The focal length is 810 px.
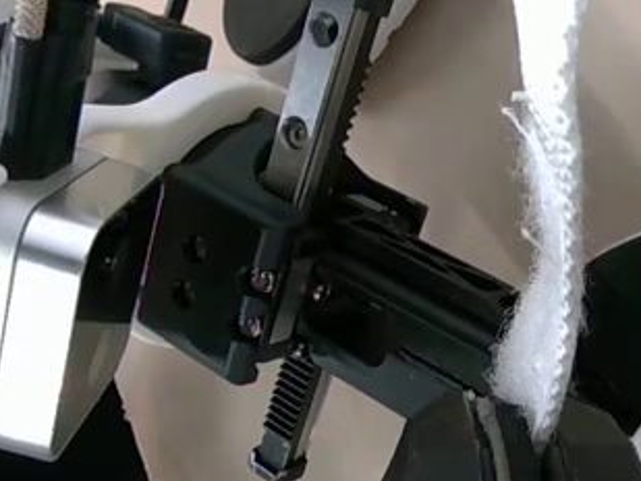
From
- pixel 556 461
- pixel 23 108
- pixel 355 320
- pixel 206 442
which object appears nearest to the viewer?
pixel 556 461

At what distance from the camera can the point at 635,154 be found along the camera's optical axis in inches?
7.59

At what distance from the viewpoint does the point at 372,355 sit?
16.4 centimetres

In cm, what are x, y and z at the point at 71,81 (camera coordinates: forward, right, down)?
(12.8, -3.6, -2.3)

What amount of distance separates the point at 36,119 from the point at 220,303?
0.169 ft

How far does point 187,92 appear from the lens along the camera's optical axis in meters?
0.174

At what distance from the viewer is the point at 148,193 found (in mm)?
149

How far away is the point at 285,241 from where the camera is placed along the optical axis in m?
0.156

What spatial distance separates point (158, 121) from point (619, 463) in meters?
0.120

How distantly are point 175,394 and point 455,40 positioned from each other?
0.601 ft

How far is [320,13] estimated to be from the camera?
0.500 feet

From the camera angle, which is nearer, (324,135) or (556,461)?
(556,461)

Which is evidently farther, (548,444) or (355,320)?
(355,320)

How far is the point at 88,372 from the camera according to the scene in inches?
5.60

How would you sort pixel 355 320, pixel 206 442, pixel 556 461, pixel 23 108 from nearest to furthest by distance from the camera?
pixel 556 461
pixel 23 108
pixel 355 320
pixel 206 442

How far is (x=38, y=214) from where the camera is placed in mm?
122

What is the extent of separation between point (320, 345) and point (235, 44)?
16.0 cm

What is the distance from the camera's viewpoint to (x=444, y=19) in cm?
25.4

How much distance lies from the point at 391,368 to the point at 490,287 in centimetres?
2.6

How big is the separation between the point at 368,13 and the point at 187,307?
0.066 meters

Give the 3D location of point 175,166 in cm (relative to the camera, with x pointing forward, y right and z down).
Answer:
(16.5, -2.7, -1.4)

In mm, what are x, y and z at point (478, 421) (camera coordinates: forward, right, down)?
(77, 15, 18)

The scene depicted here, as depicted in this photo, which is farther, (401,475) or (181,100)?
(181,100)
